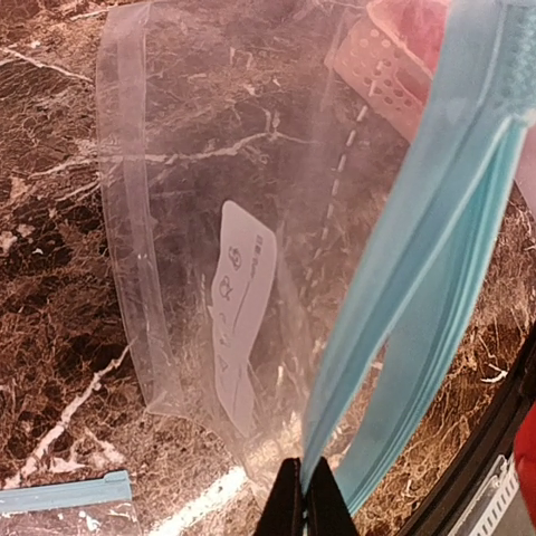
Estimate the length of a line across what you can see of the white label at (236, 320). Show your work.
True span ≈ 13.0 cm
Edge pixels: (224, 410), (252, 216)
Span in the image = √((252 − 224)² + (410 − 216)²) = 196 px
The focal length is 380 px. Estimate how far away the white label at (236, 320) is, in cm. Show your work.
Depth = focal length × true span / span in the image = 380 × 13.0 / 196 = 25.2 cm
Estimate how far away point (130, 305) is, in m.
0.209
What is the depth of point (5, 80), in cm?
19.2
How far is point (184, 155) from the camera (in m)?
0.249
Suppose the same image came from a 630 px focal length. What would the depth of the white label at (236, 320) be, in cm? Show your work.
Depth = focal length × true span / span in the image = 630 × 13.0 / 196 = 41.8 cm
